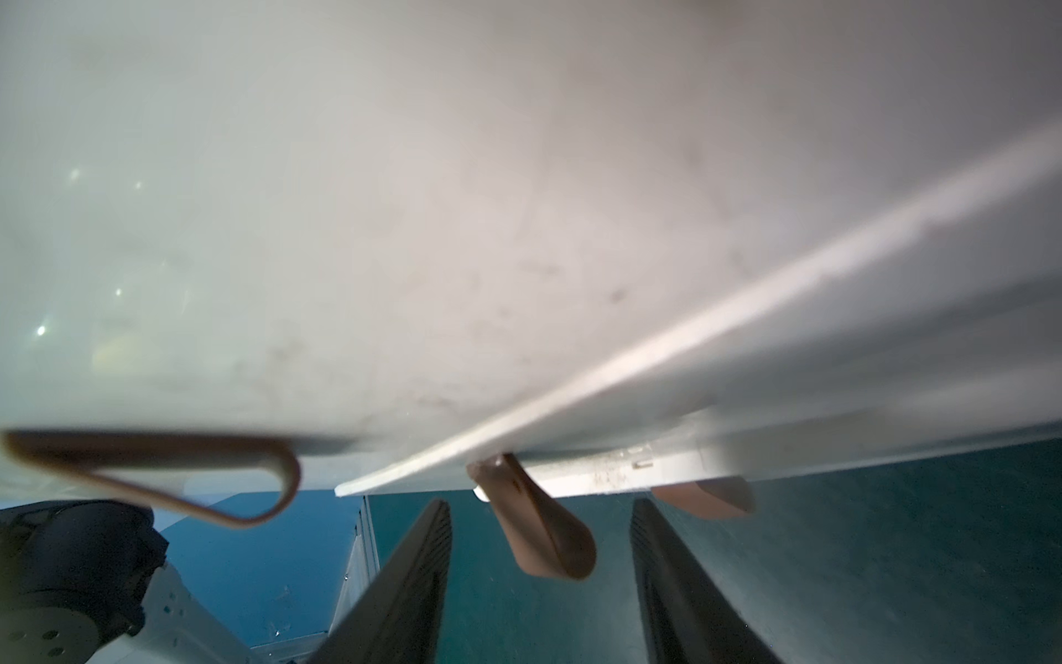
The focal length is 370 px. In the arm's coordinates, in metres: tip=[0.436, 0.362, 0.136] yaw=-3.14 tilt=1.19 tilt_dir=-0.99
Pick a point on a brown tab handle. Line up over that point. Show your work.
Brown tab handle: pixel (540, 535)
Spot straight below the gripper: (555, 531)
Offset right in the picture ≈ -0.004 m
Offset up in the picture ≈ -0.001 m
Picture right, in the arm's axes = (cos(yaw), sin(yaw)) = (cos(-3.14), sin(-3.14)) = (-1.000, -0.002)
Picture up, in the arm's axes = (-sin(yaw), cos(yaw)) = (0.002, -1.000)
Move = offset right × picture right + offset up × picture up = -0.004 × (-1.000, -0.002) + (-0.001) × (0.002, -1.000) = (0.004, 0.001) m
Goal = tip + move = (0.436, 0.362) + (0.004, 0.001) = (0.440, 0.363) m
Distance to move = √(0.004² + 0.001²) = 0.004 m
Already lined up (within 0.02 m)? 0.004 < 0.02, so yes
